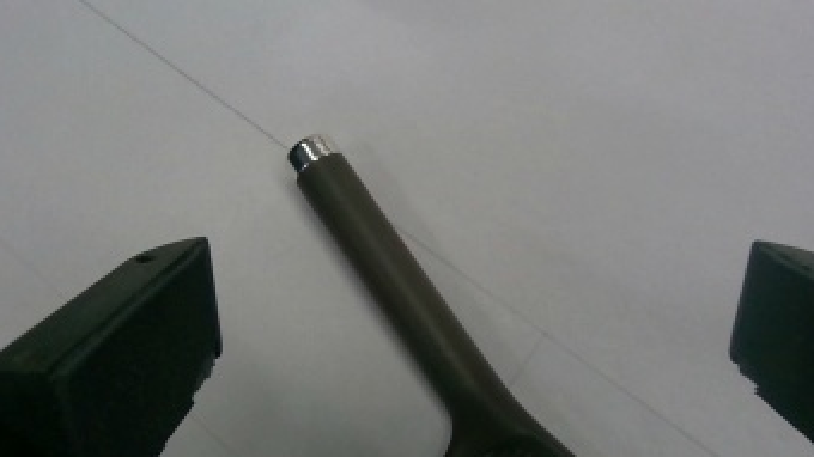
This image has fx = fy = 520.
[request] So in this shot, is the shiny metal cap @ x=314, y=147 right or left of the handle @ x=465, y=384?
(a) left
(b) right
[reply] a
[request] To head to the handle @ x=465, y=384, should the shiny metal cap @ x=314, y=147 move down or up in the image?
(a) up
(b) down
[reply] b
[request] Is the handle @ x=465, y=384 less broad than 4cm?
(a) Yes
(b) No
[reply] a
